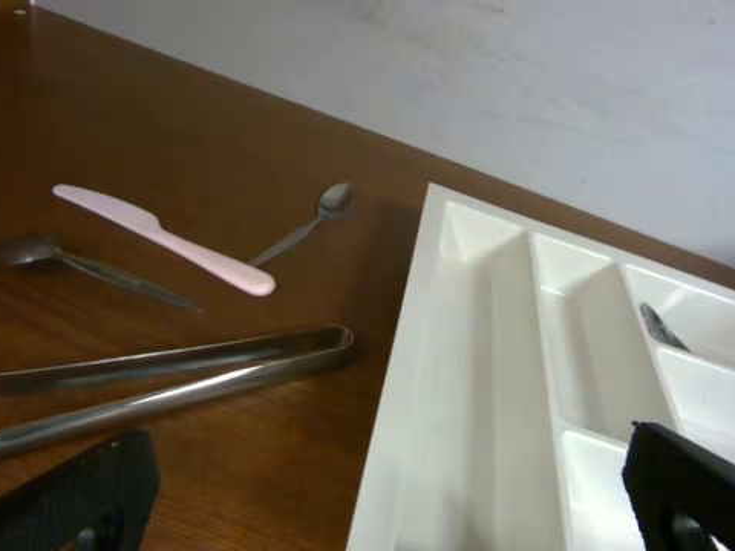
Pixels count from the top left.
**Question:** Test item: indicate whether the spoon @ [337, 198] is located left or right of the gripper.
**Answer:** Left

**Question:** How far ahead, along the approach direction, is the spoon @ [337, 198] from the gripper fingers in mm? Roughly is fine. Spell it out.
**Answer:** Three hundred seventy-six millimetres

